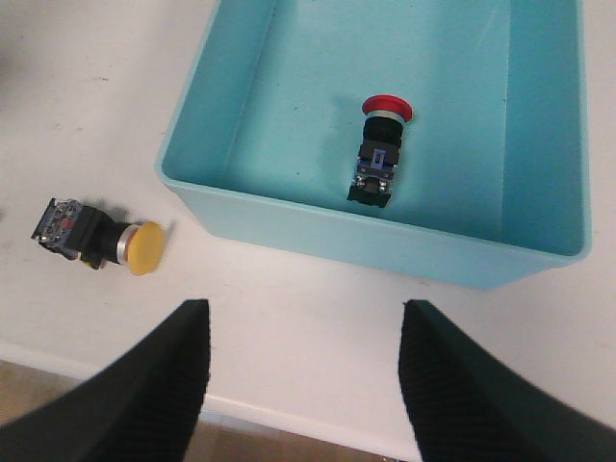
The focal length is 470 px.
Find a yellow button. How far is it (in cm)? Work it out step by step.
Pixel: (144, 247)
Edges: (139, 274), (150, 222)
Size in pixels = √((150 - 139)² + (274 - 222)²) = 53 px
Real size ≈ 3.9 cm
Depth = focal length · real size / size in pixels = 470 · 3.9 / 53 = 34.6 cm
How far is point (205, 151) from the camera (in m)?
0.341
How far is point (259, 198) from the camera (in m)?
0.270
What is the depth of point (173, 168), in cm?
29.0
